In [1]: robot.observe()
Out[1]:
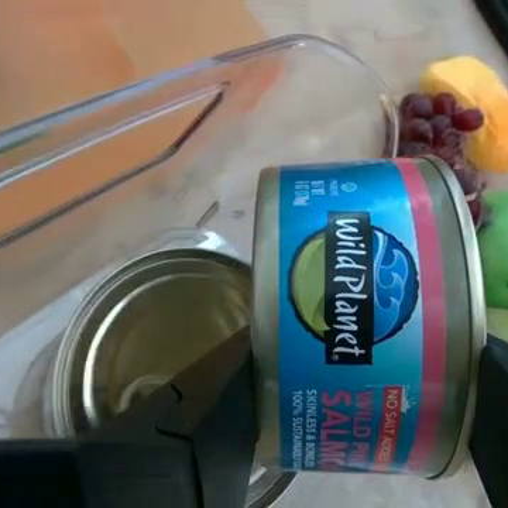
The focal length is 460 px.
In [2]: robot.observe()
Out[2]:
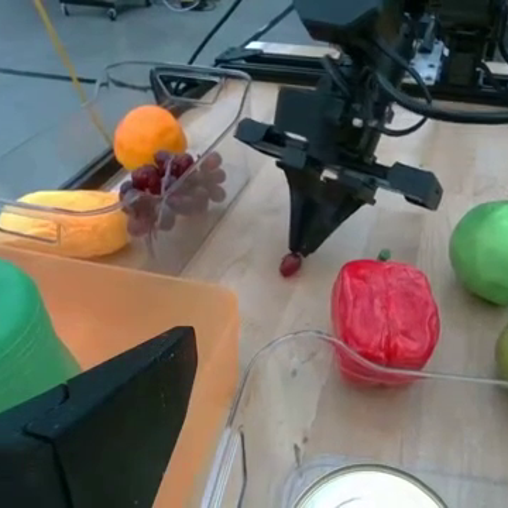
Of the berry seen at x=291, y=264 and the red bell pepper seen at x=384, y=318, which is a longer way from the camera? The berry
